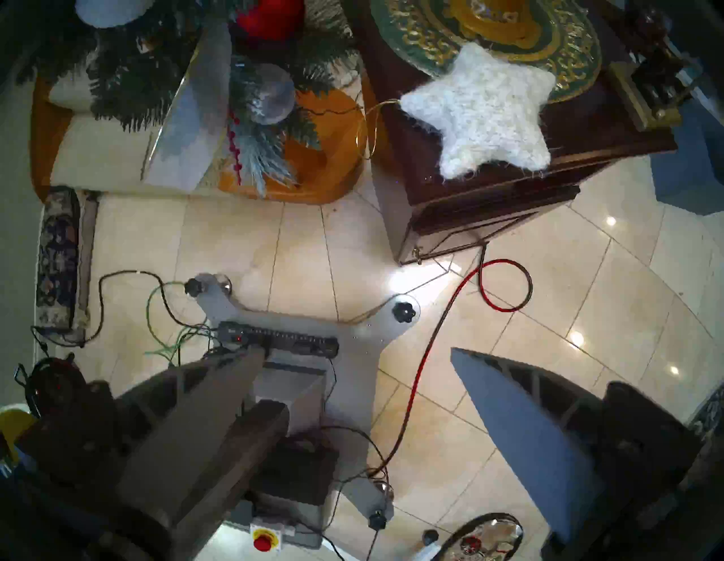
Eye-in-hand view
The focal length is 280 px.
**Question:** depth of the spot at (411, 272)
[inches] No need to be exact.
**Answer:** 36

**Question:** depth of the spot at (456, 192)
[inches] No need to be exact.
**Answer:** 9

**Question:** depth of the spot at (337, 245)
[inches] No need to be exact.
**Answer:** 37

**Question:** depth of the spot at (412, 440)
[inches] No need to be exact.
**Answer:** 35

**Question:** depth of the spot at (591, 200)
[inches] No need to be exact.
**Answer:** 33

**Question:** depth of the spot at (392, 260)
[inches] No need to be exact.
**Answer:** 36

